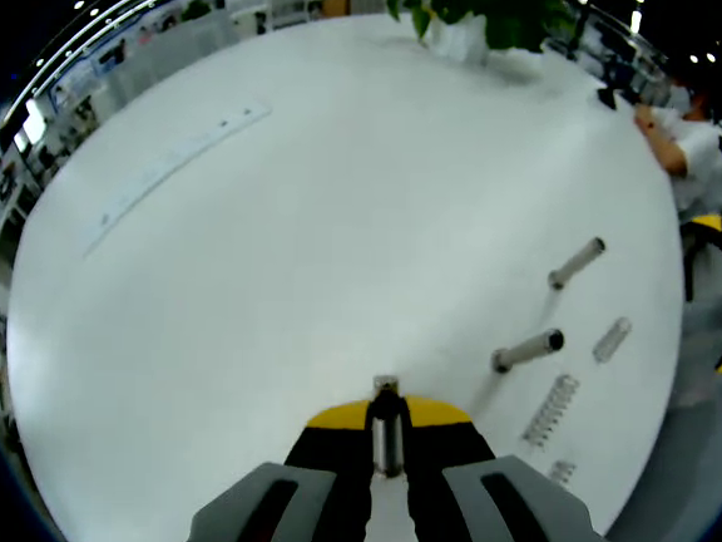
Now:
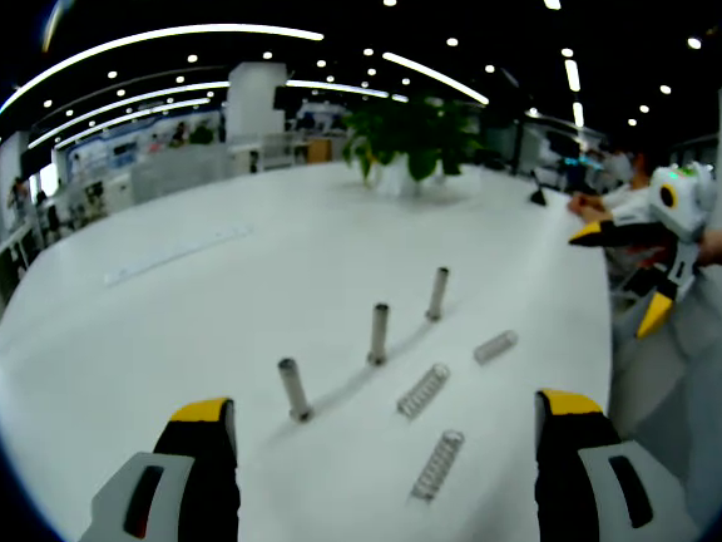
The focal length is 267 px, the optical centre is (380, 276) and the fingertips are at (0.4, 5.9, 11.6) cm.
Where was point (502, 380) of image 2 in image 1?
[624, 390]
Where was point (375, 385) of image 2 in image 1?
[504, 403]
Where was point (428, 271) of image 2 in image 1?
[518, 195]
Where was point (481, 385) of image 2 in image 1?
[607, 397]
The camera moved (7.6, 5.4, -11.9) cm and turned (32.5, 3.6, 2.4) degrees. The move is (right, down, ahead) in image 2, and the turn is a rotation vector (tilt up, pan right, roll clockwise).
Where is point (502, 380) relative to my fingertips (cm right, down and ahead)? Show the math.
In image 1: (624, 390)
Lens distortion: too large to triangulate
Estimated depth ≈ 20.6 cm
Right of the camera ≈ 10.8 cm
Down from the camera ≈ 9.3 cm
Offset = (right, down, depth) − fingertips = (10.8, 9.3, 20.6) − (0.4, 5.9, 11.6) = (10.4, 3.4, 9.0) cm
Between the fingers? no
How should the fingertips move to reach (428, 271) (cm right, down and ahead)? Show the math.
In image 1: (518, 195)
Lens distortion: too large to triangulate
Estimated depth ≈ 36.2 cm
Right of the camera = (x − centre x) × depth ÷ focal length = (428 − 380) × 36.2 ÷ 267 = 6.5 cm
Down from the camera = (y − centre y) × depth ÷ focal length = (271 − 276) × 36.2 ÷ 267 = -0.7 cm
Offset = (right, down, depth) − fingertips = (6.5, -0.7, 36.2) − (0.4, 5.9, 11.6) = (6.1, -6.6, 24.6) cm
Between the fingers? no
